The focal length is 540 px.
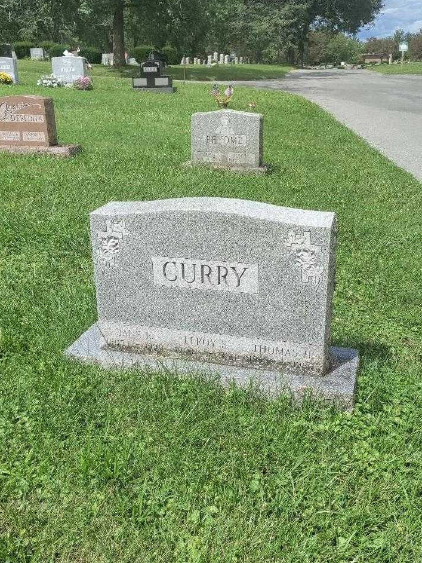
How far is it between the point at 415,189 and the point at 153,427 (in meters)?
6.70

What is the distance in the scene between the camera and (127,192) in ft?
22.4

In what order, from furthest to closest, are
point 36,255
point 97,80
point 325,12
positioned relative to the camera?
point 325,12 → point 97,80 → point 36,255

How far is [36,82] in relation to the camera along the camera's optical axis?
21.1 metres

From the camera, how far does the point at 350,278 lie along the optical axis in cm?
489

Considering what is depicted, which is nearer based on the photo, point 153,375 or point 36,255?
point 153,375

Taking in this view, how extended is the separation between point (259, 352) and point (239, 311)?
279 mm

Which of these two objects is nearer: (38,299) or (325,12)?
(38,299)

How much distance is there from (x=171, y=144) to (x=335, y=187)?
3825mm

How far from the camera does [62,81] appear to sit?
2124 cm

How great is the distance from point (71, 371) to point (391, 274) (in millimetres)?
3104

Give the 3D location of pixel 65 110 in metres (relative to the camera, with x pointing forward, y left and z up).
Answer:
(14.31, 3.89, 4.57)

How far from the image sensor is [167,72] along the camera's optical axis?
3229 cm

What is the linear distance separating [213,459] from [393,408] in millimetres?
1083

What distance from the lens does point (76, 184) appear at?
279 inches

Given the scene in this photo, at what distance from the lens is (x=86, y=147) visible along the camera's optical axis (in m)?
9.93

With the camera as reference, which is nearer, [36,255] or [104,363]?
[104,363]

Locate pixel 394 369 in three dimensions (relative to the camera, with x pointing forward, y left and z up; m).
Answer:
(3.43, -1.17, -0.56)

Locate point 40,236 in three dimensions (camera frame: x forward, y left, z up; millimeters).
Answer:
(5330, 1697, 450)

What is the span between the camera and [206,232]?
298cm

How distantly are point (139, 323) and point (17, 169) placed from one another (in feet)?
17.8

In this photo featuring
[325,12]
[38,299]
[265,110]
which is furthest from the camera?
[325,12]

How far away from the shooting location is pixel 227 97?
1280 cm
